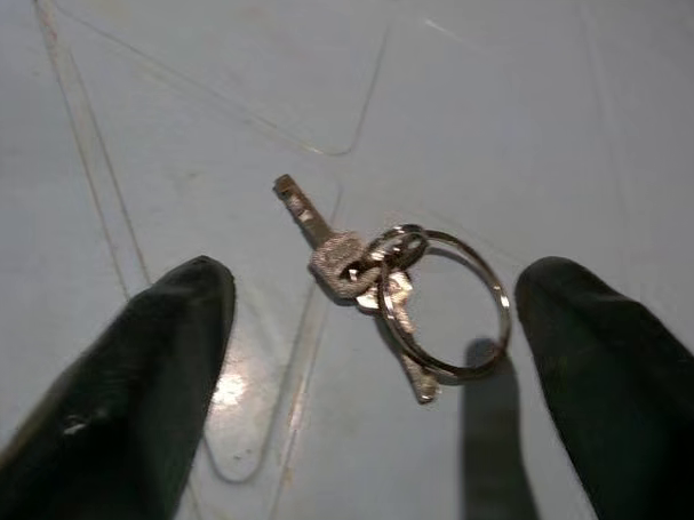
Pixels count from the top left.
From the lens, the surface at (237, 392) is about 9.4 cm away.
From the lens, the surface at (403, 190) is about 14.1 cm away.
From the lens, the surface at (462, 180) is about 15.3 cm away.
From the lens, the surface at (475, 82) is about 19.1 cm away.
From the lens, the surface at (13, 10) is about 13.2 cm away.
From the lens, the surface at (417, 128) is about 16.1 cm away.
